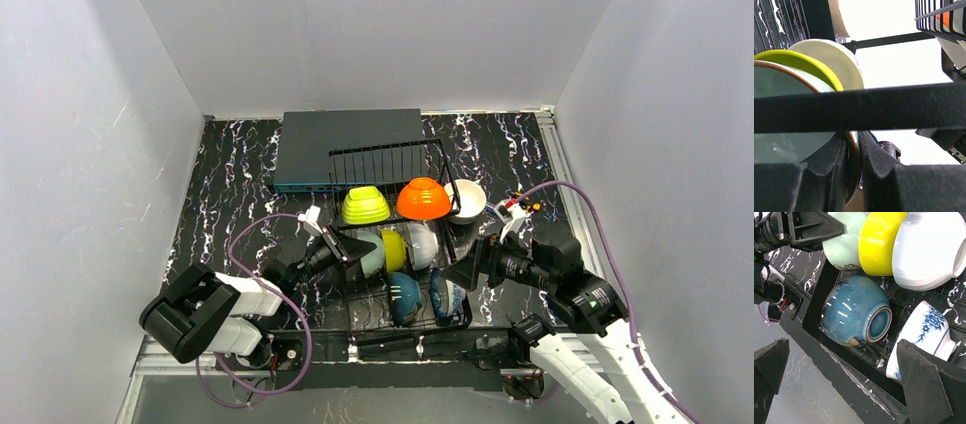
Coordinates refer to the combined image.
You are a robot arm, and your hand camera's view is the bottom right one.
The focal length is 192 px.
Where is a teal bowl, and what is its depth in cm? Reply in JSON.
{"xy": [854, 315], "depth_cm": 27.1}
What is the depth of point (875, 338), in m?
0.300
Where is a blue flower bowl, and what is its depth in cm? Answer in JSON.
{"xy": [924, 340], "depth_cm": 21.5}
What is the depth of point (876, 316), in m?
0.281
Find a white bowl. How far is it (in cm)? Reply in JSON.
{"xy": [929, 249], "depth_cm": 21.9}
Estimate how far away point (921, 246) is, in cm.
22.0
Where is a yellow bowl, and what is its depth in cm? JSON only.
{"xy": [880, 240], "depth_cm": 26.6}
